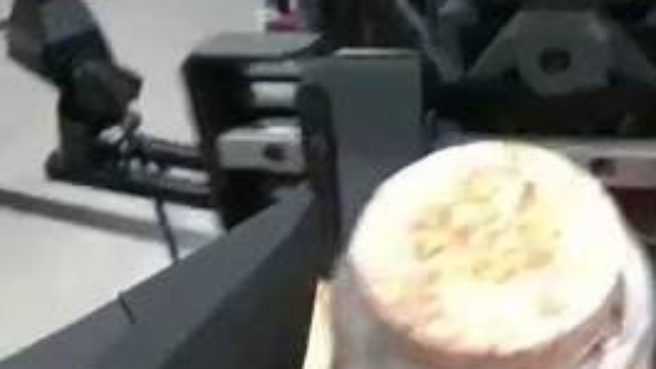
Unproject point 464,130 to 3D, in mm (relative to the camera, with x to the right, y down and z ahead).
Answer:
(33, -13, 188)

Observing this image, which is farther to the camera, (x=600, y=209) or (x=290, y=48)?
(x=290, y=48)

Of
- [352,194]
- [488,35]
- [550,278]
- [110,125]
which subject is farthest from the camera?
[110,125]

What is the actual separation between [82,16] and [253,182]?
0.538 m

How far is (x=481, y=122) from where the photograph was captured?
0.186 meters

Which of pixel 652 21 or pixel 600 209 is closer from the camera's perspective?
pixel 600 209

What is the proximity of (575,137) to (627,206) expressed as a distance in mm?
20

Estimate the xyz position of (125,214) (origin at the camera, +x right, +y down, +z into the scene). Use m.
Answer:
(-0.479, 0.065, 2.090)

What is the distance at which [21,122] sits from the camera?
2.476 metres

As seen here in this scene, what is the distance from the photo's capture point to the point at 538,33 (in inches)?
6.95

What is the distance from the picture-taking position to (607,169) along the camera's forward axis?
174 millimetres

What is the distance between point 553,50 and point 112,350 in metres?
0.133

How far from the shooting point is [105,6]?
3.267 m

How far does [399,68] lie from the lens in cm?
16.9

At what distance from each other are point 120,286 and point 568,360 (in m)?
1.848

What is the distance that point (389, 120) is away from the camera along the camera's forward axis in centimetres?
16.6

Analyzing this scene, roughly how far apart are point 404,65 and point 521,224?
8.7 cm

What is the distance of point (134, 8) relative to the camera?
325.0 cm

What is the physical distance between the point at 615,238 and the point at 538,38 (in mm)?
102

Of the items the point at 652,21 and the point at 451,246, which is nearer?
the point at 451,246

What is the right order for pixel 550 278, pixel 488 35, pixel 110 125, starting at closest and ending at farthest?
pixel 550 278 < pixel 488 35 < pixel 110 125

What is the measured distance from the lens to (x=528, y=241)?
3.38 inches

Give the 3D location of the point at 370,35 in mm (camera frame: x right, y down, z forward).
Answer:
(34, -116, 626)
